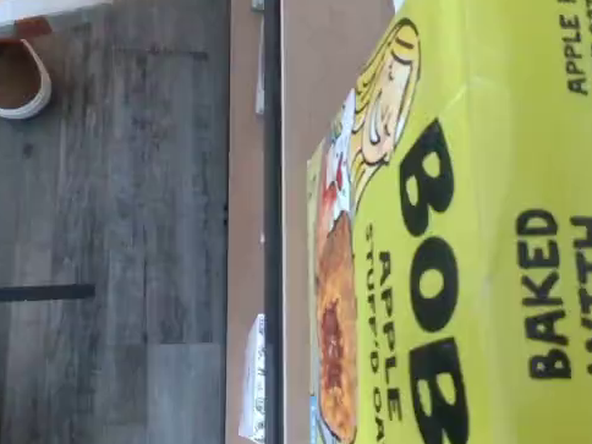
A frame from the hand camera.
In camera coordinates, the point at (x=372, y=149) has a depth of 18.9 centimetres.
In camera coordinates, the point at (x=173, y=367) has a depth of 96.6 centimetres.
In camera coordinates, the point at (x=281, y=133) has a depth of 29.6 centimetres.
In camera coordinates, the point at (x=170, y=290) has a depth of 99.3 centimetres.
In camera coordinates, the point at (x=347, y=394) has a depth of 20.2 centimetres.
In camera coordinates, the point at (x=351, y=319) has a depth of 20.0 centimetres.
